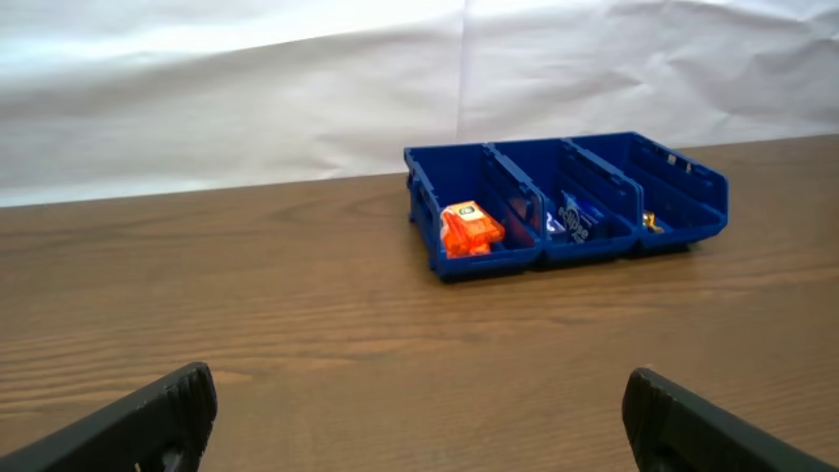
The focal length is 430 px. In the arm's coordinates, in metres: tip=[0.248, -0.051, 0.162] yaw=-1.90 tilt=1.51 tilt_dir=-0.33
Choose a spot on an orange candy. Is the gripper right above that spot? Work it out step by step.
Orange candy: pixel (469, 231)
Going straight down, the gripper lands: below the image
Offset right in the image: about 0.040 m
Offset up in the image: about 0.292 m
Image right, in the arm's axes = (cos(yaw), sin(yaw)) = (cos(-1.90), sin(-1.90)) = (-0.323, -0.946)
Image up, in the arm's axes = (-sin(yaw), cos(yaw)) = (0.946, -0.323)
Move = offset right * image right + offset up * image up = 0.040 * (-0.323, -0.946) + 0.292 * (0.946, -0.323) = (0.263, -0.132) m
New position = tip + move = (0.248, -0.051) + (0.263, -0.132) = (0.511, -0.183) m
Length of the move = sqrt(0.263^2 + (-0.132)^2) = 0.294 m
Lined up (within 0.02 m)? 0.294 >= 0.02, so no
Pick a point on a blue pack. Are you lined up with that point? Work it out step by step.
Blue pack: pixel (593, 197)
Going straight down, the gripper lands: below the image
Offset right in the image: about 0.176 m
Offset up in the image: about 0.364 m
Image right, in the arm's axes = (cos(yaw), sin(yaw)) = (cos(-1.90), sin(-1.90)) = (-0.323, -0.946)
Image up, in the arm's axes = (-sin(yaw), cos(yaw)) = (0.946, -0.323)
Move = offset right * image right + offset up * image up = 0.176 * (-0.323, -0.946) + 0.364 * (0.946, -0.323) = (0.287, -0.284) m
New position = tip + move = (0.248, -0.051) + (0.287, -0.284) = (0.535, -0.335) m
Length of the move = sqrt(0.287^2 + (-0.284)^2) = 0.404 m
Lined up (within 0.02 m)? 0.404 >= 0.02, so no
